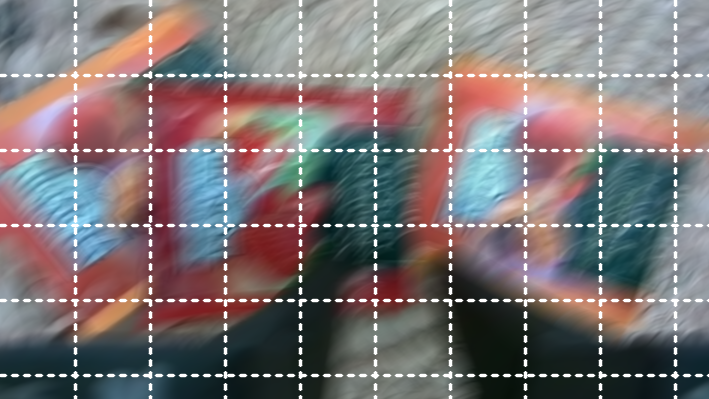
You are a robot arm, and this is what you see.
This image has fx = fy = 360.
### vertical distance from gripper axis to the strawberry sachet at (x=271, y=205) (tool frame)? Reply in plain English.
Looks like 2.1 centimetres up.

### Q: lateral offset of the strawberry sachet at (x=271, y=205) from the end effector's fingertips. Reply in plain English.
Estimate: 3.4 centimetres left.

